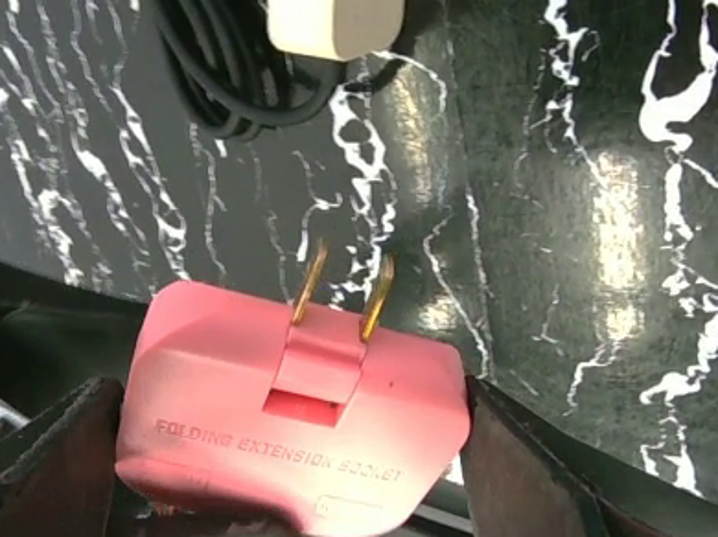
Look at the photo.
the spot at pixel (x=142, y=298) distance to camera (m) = 0.48
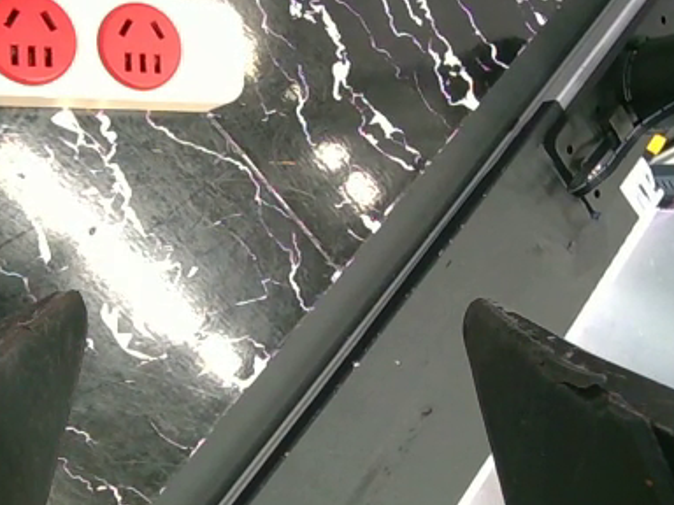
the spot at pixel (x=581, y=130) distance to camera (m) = 0.47
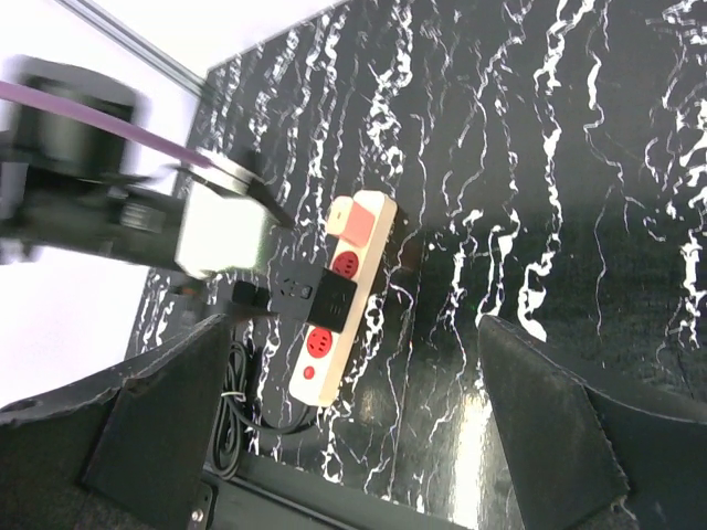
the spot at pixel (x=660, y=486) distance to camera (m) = 0.06
